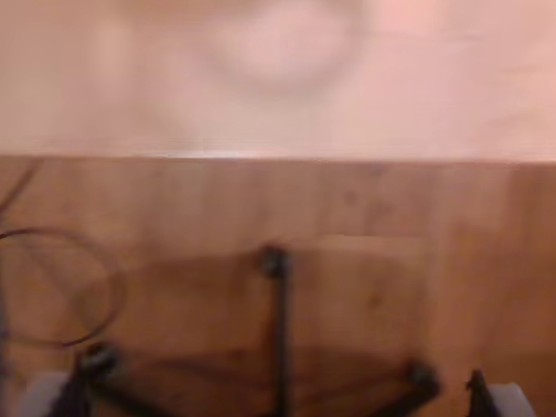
What's the range from the camera to the spot at (318, 18) (meters)? 0.252
How far into the scene is the spot at (92, 100), counting from the camera (meters)? 0.255
what is distance of the spot at (374, 34) to the camera
Give it in meters. 0.255
If I drew a straight line from the spot at (178, 132) to the spot at (520, 150), how long would it be (meters)? 0.138
For this image, determine the depth of the spot at (222, 56). Give it in meters. 0.254
Q: distance between the spot at (450, 129) and the spot at (318, 18) (meters)? 0.069
Is the spot at (450, 129) out past 0.2 meters from the camera? Write 1 for yes and 0 for no. 1
